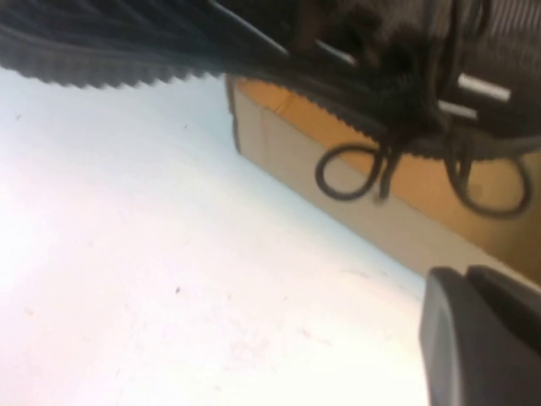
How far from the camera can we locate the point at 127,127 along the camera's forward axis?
52.1 cm

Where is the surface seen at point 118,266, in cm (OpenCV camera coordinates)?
(-13.4, 5.3, 47.2)

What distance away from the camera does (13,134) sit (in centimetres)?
52.1

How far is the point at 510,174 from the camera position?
0.490 metres

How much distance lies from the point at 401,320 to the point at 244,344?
0.457 ft

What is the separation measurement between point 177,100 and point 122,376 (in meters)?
0.274

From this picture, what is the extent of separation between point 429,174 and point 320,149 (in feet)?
0.507

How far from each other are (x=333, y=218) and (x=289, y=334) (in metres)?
0.116

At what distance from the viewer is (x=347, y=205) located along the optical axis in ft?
1.445

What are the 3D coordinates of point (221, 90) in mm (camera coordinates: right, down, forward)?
(-44, -123, 533)

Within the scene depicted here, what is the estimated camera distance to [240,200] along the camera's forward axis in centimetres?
49.1

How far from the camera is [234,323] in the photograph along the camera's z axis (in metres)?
0.452

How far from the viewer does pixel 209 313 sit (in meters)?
0.456

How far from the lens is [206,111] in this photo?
525mm

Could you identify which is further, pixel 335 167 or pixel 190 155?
pixel 190 155

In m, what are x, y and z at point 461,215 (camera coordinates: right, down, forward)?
(0.185, 0.006, 0.478)

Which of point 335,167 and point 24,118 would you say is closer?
point 335,167

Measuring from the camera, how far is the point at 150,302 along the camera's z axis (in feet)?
1.510

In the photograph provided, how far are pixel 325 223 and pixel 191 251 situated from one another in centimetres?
12.9

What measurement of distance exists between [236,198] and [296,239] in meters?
0.071
